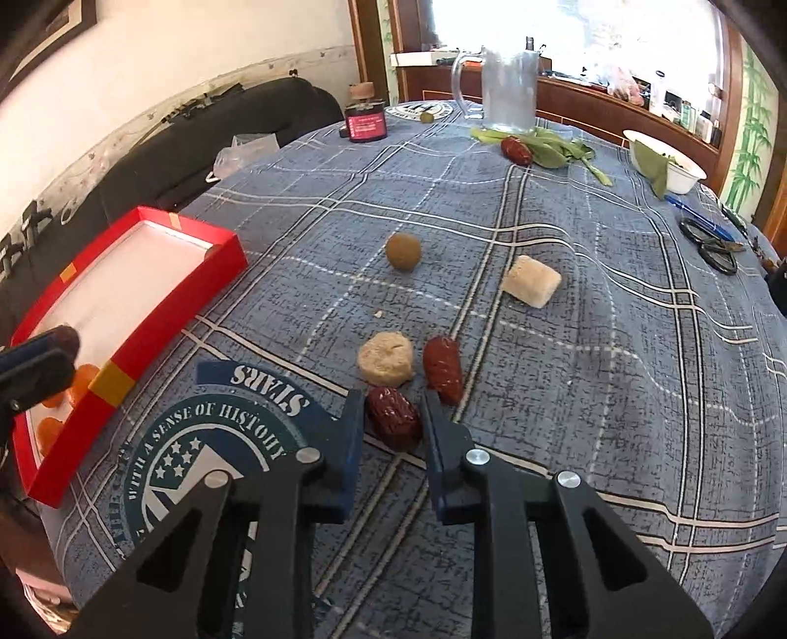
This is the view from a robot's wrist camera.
nearer to lens (the blue cloth / the round brown fruit at x=403, y=247)	the blue cloth
the round brown fruit at x=403, y=247 span across	21 millimetres
dist the red tray at x=148, y=274 to the blue cloth at x=646, y=380	377 millimetres
